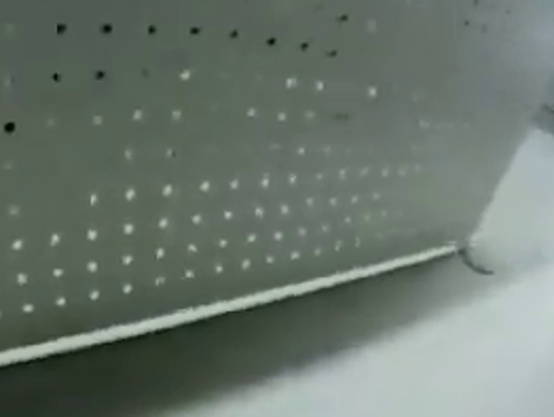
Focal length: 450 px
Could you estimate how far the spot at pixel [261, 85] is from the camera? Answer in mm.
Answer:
about 286 millimeters
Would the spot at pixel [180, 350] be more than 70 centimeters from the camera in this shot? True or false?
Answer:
false
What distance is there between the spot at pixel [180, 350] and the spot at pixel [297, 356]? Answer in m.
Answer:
about 0.097 meters
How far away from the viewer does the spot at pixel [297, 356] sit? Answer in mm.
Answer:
about 361 millimeters
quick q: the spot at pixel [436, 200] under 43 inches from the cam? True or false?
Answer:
true
